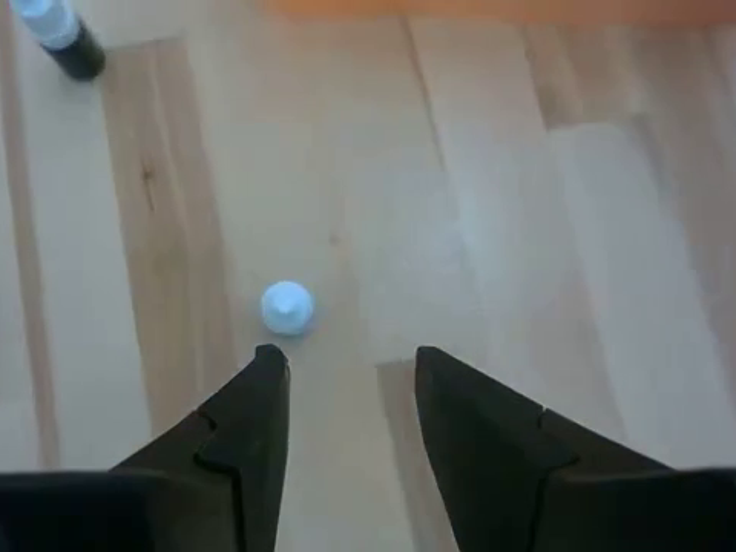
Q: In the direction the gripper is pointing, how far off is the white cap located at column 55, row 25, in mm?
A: About 99 mm, forward only.
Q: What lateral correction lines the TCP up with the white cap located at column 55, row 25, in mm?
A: It's 99 mm left.
